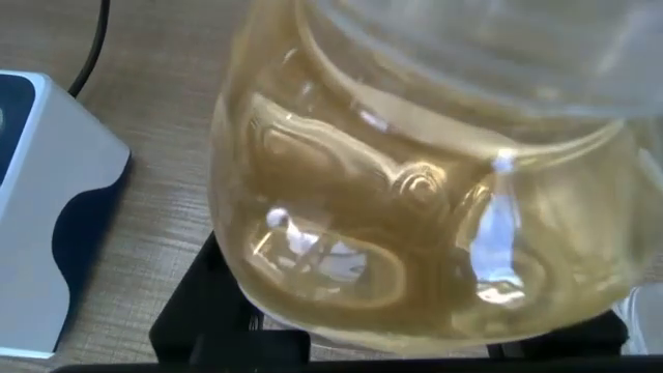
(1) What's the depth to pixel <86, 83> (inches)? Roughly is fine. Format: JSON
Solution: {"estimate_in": 8}
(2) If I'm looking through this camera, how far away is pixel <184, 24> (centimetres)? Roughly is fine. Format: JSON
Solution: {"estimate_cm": 22}
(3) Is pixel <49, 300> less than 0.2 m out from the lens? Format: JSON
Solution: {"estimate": true}
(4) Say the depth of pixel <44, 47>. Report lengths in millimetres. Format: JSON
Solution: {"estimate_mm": 208}
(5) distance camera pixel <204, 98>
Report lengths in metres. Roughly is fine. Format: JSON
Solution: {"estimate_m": 0.20}
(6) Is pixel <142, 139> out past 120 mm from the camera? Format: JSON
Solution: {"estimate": true}
